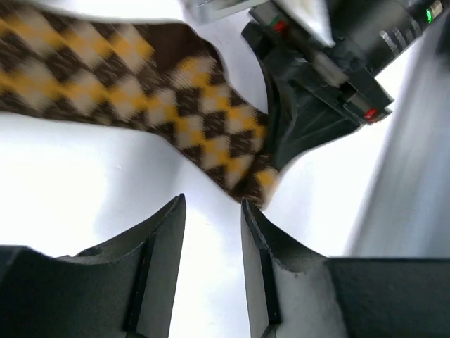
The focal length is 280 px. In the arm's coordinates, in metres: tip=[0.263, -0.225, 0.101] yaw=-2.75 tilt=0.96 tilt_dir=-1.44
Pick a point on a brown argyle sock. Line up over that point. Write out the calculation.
Brown argyle sock: at (148, 77)
Where the gripper would land: (181, 194)
Gap right in the image ≈ -0.031 m
Gap up in the image ≈ 0.092 m
Image right, in the arm's axes = (cos(yaw), sin(yaw)) = (cos(-2.75), sin(-2.75)) = (-0.924, -0.382)
Image up, in the arm's axes = (-sin(yaw), cos(yaw)) = (0.382, -0.924)
Move = gap right × image right + gap up × image up = -0.031 × (-0.924, -0.382) + 0.092 × (0.382, -0.924) = (0.064, -0.073) m
New position = tip + move = (0.263, -0.225) + (0.064, -0.073) = (0.327, -0.298) m
Distance to move = √(0.064² + (-0.073)²) = 0.097 m
Already lined up (within 0.02 m)? 0.097 ≥ 0.02, so no
